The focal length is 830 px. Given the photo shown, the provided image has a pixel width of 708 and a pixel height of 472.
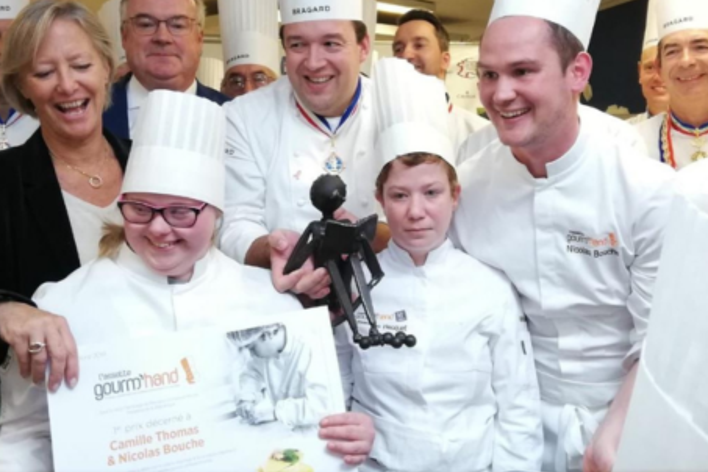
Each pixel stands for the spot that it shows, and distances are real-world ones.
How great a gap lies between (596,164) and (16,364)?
1157 mm

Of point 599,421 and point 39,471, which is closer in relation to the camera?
point 39,471

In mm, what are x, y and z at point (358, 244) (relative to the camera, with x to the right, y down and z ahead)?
(8, 14, 1432)

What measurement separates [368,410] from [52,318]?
0.70m

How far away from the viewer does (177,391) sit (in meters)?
1.18

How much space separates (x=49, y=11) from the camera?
169cm

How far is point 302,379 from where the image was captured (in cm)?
131

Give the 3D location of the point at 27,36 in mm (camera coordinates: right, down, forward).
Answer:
(-666, -406, 1670)

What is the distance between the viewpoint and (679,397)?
420mm

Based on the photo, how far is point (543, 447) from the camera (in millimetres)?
1726

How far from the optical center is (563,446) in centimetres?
171

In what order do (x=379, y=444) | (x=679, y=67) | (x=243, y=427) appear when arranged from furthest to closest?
(x=679, y=67), (x=379, y=444), (x=243, y=427)

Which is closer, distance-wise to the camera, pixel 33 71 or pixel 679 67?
pixel 33 71

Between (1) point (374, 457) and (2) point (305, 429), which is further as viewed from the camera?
(1) point (374, 457)

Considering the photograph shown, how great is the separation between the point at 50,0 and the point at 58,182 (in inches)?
15.6

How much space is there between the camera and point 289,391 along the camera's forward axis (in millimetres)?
1284

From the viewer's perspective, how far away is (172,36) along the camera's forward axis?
2513 mm

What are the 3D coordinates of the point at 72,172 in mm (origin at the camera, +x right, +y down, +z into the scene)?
(-578, -131, 1699)

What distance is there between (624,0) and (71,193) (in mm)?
5595

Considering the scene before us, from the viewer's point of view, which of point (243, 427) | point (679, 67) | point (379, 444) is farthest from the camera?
point (679, 67)

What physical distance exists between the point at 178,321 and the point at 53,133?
1.82ft

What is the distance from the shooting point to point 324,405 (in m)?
1.32

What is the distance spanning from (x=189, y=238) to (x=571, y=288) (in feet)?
2.59
